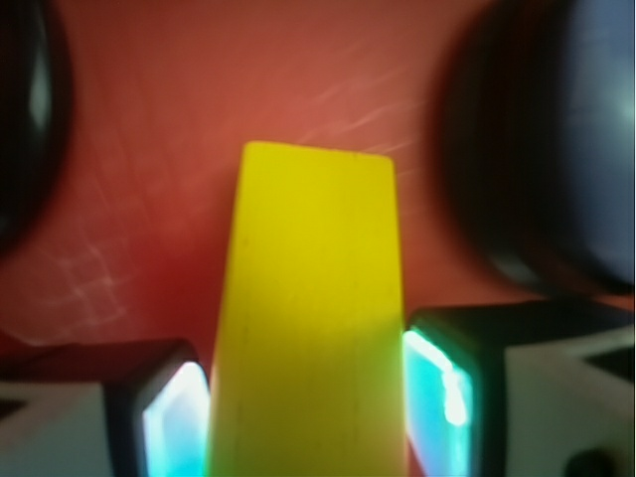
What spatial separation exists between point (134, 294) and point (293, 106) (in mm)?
60

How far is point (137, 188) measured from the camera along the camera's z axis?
77mm

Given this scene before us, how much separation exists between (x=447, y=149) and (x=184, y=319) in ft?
0.258

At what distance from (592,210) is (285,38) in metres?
0.080

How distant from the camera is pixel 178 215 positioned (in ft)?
0.258

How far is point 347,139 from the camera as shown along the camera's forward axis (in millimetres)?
81

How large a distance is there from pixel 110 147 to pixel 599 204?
0.111 m

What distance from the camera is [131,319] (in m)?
0.081

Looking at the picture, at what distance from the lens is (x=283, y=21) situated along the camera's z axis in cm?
7.6

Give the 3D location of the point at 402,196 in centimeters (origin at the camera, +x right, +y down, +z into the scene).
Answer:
(2.6, -1.2, 8.5)

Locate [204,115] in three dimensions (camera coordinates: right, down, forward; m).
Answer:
(-0.023, -0.030, 0.076)

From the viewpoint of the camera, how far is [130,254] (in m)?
0.079

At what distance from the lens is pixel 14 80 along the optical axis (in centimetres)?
5.9

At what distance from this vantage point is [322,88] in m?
0.079
